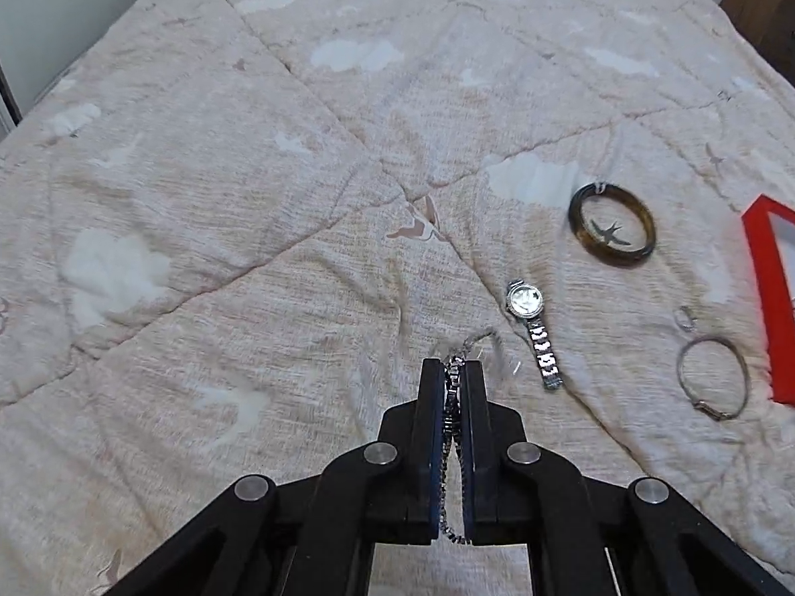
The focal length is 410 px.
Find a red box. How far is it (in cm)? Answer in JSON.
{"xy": [781, 225], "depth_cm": 33.3}
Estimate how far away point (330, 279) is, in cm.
24.8
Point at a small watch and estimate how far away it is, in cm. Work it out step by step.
Pixel: (525, 301)
Opposite edges: (515, 280), (562, 379)
Size in the image = √((562 - 515)² + (379 - 280)²) = 110 px
True size ≈ 7.1 cm
Depth = focal length × true size / size in the image = 410 × 7.1 / 110 = 26.5 cm
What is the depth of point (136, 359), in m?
0.198
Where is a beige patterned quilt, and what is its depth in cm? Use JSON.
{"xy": [298, 177], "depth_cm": 28.5}
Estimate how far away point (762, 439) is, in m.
0.216
